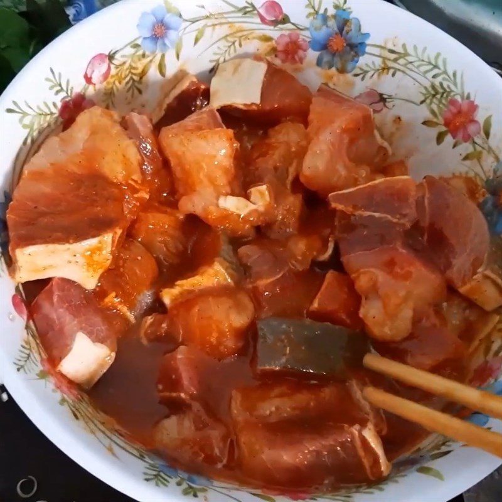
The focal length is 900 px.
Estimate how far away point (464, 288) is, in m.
0.41
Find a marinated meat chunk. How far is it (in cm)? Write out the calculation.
Position in the image: (303, 445)
Opposite edges: (233, 418), (384, 455)
Size in the image = √((384 − 233)² + (455 − 418)²) = 155 px
Real size ≈ 6.6 cm
Depth = focal length × real size / size in the image = 900 × 6.6 / 155 = 38.3 cm
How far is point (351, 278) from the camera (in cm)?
41.5
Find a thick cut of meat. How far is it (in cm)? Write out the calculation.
Position in the image: (76, 201)
Opposite edges: (38, 278), (116, 114)
Size in the image = √((116 − 38)² + (278 − 114)²) = 182 px
Real size ≈ 8.1 cm
Depth = focal length × real size / size in the image = 900 × 8.1 / 182 = 40.1 cm
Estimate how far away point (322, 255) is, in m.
0.43
